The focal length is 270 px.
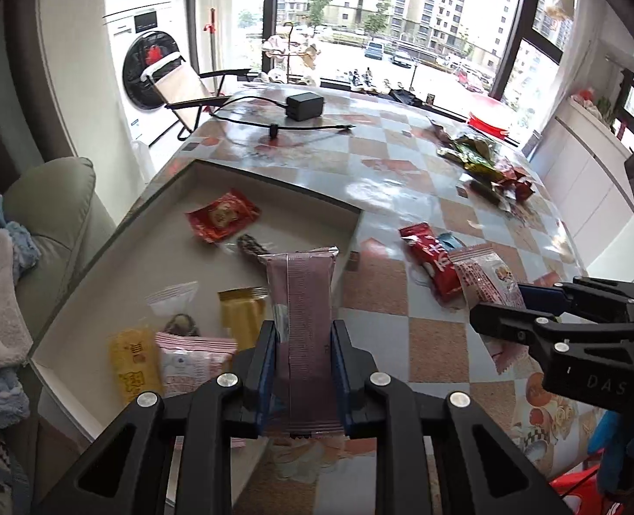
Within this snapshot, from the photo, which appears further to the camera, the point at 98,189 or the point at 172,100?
the point at 172,100

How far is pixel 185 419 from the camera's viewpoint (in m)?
0.061

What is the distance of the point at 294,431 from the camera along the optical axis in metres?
0.095

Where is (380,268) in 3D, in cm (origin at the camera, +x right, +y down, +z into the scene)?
(6.4, 1.1, 26.0)

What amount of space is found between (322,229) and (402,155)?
0.761ft

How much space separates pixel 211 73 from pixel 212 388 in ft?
4.677

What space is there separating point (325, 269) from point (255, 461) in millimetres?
125

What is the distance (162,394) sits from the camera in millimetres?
145

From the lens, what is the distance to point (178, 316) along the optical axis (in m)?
0.176

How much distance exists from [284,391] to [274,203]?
217 millimetres

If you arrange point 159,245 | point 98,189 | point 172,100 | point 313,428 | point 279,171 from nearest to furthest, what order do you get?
point 313,428
point 159,245
point 279,171
point 98,189
point 172,100

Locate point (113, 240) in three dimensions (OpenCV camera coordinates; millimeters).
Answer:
(-192, -17, 199)

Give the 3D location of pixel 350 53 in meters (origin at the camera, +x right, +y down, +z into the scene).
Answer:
(0.288, -1.623, 1.661)

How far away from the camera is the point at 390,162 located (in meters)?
0.383

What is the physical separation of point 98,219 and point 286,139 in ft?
1.655

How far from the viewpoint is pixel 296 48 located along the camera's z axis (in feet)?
4.110

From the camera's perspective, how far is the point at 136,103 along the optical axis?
996 millimetres

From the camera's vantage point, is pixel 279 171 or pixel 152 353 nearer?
pixel 152 353

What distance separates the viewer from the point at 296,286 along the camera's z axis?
0.119 m

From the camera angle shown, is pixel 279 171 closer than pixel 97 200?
Yes

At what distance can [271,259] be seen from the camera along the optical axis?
4.91 inches

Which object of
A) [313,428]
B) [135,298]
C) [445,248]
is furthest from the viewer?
[445,248]

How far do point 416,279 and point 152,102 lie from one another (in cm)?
161.1
